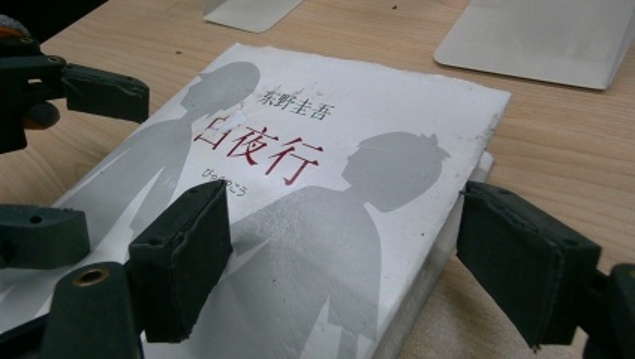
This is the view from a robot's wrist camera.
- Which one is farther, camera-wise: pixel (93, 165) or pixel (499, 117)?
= pixel (93, 165)
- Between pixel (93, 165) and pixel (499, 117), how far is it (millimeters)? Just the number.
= 243
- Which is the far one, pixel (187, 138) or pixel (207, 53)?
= pixel (207, 53)
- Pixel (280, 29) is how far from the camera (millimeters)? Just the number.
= 263
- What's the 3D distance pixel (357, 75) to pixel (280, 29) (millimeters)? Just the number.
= 158
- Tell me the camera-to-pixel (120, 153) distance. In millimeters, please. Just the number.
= 147
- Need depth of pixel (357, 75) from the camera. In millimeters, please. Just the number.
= 134
